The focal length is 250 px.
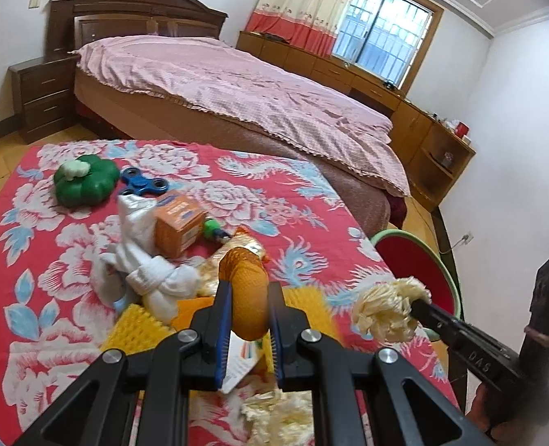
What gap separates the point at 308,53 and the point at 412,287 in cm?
327.1

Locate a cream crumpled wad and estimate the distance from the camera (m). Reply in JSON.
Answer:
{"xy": [389, 307], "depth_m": 0.195}

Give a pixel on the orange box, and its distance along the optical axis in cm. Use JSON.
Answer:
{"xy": [177, 224], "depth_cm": 21.7}

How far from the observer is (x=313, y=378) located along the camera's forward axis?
0.07 metres

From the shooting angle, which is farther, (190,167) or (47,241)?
(190,167)

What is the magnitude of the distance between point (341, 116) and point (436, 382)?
119.4 centimetres

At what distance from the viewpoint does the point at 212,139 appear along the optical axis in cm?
89.0

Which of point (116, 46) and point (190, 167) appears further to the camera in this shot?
point (116, 46)

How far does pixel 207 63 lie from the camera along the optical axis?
1401mm

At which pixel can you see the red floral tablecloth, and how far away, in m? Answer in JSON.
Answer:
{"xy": [52, 289], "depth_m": 0.157}

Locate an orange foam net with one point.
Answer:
(247, 291)

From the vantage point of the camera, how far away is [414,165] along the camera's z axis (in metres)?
2.41

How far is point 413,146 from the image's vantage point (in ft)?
8.10

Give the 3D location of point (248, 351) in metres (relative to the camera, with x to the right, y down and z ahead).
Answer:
(-0.019, 0.103, 0.182)

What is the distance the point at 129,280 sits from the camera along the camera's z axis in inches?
6.68

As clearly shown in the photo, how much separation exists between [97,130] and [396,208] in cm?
163.2

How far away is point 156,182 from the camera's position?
30.5 cm

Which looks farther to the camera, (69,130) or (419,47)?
(419,47)

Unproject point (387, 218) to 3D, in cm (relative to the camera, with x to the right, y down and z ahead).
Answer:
(42.1, -1.7, 86.7)

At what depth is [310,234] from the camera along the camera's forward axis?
35.0cm

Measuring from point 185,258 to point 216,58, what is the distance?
6.334 feet
